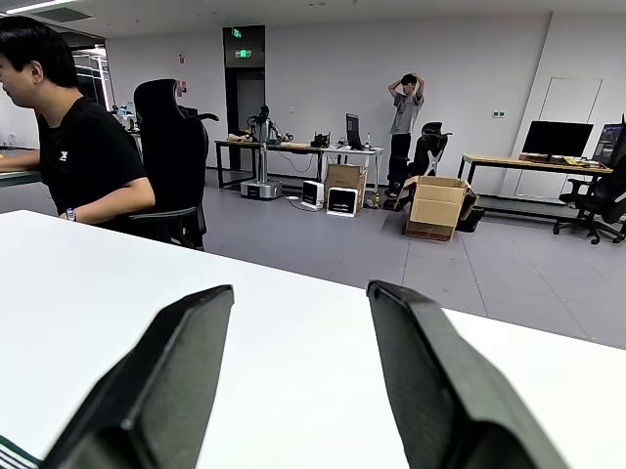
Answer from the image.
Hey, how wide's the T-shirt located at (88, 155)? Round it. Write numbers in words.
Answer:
Thirty centimetres.
